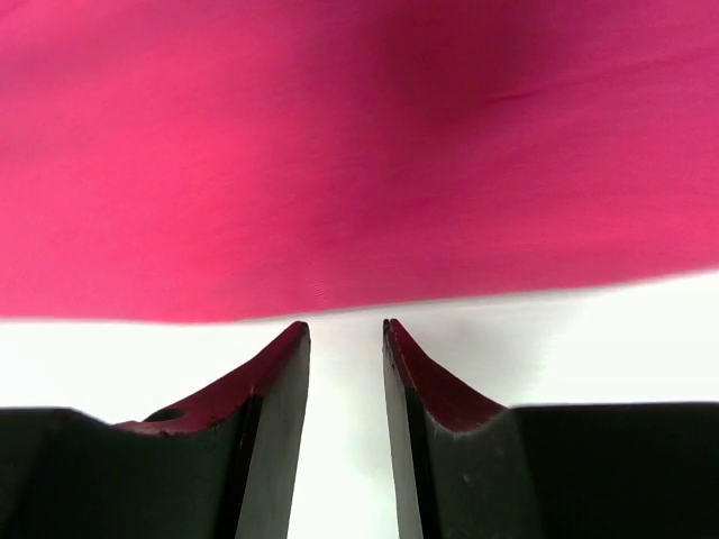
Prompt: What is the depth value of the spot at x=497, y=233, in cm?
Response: 20.1 cm from the camera.

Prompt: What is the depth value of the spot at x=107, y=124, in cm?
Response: 27.7 cm from the camera.

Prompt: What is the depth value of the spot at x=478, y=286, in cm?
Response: 20.9 cm from the camera.

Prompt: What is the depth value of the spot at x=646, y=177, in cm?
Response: 17.5 cm from the camera.

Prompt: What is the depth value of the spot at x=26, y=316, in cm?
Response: 34.7 cm from the camera.

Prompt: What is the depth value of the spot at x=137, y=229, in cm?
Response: 27.9 cm from the camera.

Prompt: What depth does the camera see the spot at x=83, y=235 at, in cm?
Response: Somewhere near 29.8 cm.

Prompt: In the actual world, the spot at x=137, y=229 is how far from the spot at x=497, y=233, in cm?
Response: Approximately 21.7 cm.

